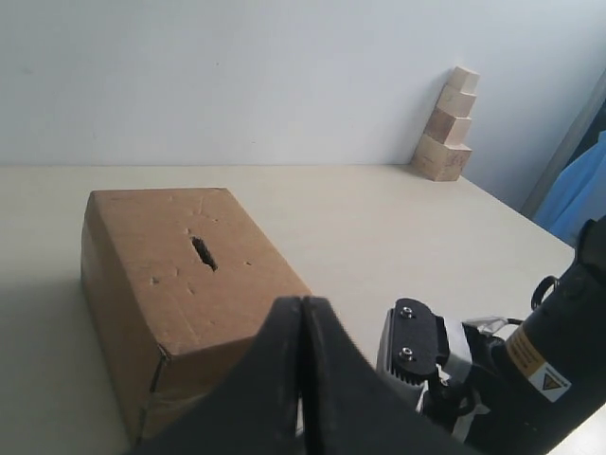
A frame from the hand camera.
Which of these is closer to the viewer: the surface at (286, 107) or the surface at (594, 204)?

the surface at (286, 107)

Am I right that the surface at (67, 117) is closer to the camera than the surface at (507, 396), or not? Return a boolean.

false

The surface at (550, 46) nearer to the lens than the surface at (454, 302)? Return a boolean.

false

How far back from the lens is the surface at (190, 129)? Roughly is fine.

0.71 m

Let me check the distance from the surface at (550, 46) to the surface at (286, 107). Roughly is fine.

0.72 m

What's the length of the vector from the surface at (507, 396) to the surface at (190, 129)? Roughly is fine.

0.56 m

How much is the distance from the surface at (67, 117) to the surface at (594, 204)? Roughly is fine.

1.88 m

